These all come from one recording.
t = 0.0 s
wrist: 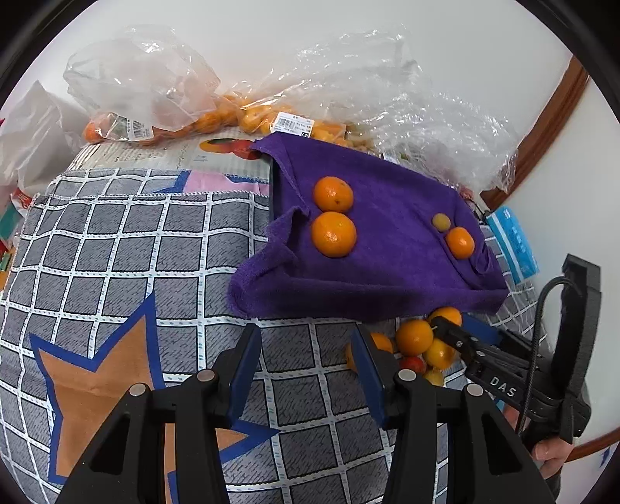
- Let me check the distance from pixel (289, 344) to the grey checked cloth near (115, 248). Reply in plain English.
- The estimated distance from the grey checked cloth near (115, 248) to pixel (289, 344) is 16.5cm.
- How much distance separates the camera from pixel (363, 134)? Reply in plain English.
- Pixel (363, 134) appears at a camera distance of 31.6cm.
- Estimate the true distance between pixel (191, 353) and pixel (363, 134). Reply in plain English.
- Pixel (191, 353) and pixel (363, 134) are 35.5cm apart.
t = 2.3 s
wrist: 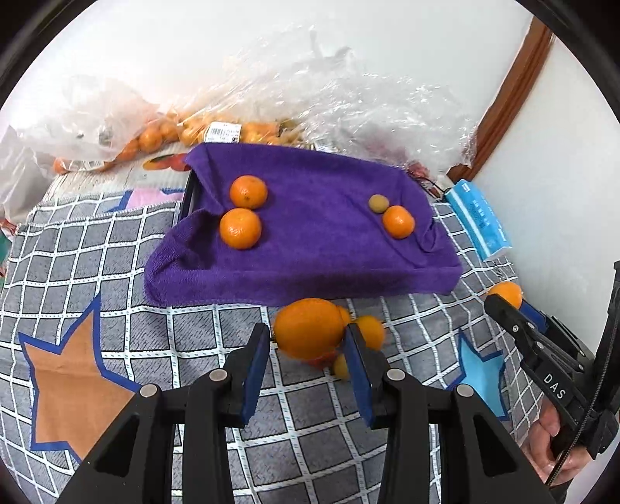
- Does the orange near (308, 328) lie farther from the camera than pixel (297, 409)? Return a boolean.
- false
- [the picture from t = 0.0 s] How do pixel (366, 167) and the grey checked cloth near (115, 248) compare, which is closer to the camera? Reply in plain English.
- Comparing pixel (366, 167) with the grey checked cloth near (115, 248), the nearer to the camera is the grey checked cloth near (115, 248).
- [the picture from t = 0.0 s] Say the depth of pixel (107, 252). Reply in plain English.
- From the lens, pixel (107, 252) is about 14.9cm away.
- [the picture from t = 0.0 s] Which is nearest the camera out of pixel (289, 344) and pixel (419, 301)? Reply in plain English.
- The nearer to the camera, of pixel (289, 344) and pixel (419, 301), is pixel (289, 344).
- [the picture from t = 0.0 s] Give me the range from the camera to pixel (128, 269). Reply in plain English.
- Pixel (128, 269) lies at roughly 15.0cm from the camera.
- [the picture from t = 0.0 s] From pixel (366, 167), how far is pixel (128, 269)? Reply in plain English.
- The actual distance between pixel (366, 167) and pixel (128, 269) is close to 29.9cm.
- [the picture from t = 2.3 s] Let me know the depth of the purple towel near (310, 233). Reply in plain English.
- Seen from the camera, the purple towel near (310, 233) lies at a depth of 26.6cm.
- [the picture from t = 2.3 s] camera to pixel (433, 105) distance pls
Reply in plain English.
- Along the camera's viewing axis, pixel (433, 105) is 24.0cm out.
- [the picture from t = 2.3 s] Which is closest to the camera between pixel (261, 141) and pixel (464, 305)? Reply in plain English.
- In the depth comparison of pixel (261, 141) and pixel (464, 305), the closer one is pixel (464, 305).
